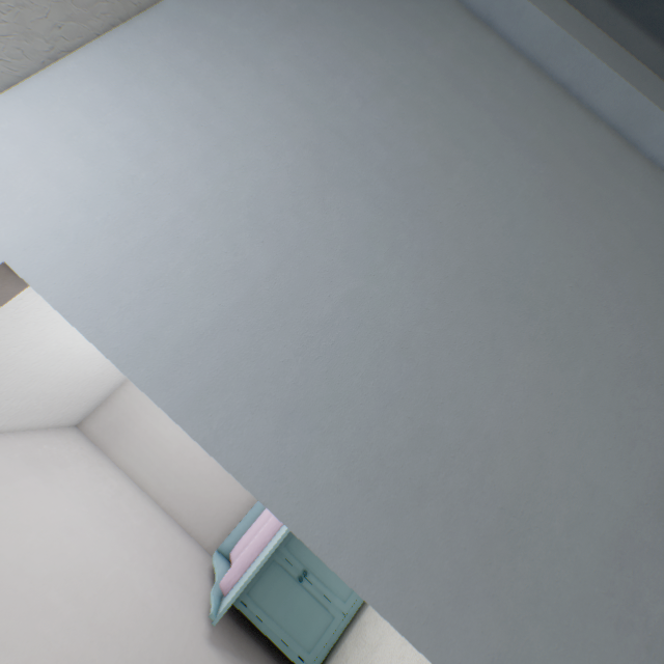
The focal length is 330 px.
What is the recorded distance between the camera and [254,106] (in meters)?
1.03

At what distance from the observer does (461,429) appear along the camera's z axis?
897 millimetres

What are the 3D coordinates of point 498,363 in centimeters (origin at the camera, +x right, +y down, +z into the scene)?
(48, 9, 96)

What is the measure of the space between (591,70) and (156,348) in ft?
5.47

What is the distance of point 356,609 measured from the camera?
2256 millimetres

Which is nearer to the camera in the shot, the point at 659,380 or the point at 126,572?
the point at 659,380

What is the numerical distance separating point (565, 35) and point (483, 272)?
2.93 feet

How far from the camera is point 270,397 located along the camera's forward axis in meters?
0.84

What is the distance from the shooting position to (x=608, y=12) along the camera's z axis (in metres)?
1.37

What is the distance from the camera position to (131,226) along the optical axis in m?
0.89

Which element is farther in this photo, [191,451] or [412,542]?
[191,451]

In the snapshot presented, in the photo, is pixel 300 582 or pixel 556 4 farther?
pixel 300 582

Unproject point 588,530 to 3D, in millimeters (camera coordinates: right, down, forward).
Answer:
(686, 531, 887)

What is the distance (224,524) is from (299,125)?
2905 mm

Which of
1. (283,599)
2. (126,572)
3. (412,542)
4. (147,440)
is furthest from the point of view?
(147,440)

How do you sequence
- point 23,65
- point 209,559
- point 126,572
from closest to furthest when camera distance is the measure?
point 23,65 → point 126,572 → point 209,559

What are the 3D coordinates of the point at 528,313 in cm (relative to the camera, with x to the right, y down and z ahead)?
(60, -5, 100)

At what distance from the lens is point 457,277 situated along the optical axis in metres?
1.00

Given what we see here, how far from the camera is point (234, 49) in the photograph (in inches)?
41.8

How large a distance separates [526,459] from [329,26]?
1.51m

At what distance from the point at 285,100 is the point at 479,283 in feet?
2.74

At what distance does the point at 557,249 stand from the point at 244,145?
3.40 ft

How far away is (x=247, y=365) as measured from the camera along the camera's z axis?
0.85m
